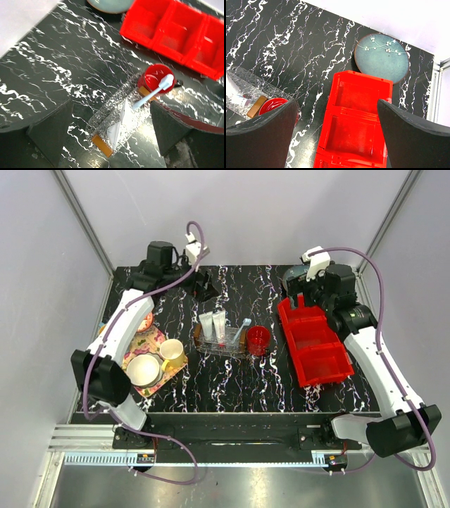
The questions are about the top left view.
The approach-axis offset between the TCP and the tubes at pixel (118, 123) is 29 millimeters.
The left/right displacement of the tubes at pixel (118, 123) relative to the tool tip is 13 millimeters right.
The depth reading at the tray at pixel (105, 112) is 419 millimeters.
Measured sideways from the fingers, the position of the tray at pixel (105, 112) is 21 millimeters left.
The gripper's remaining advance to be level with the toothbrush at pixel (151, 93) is 106 millimeters.
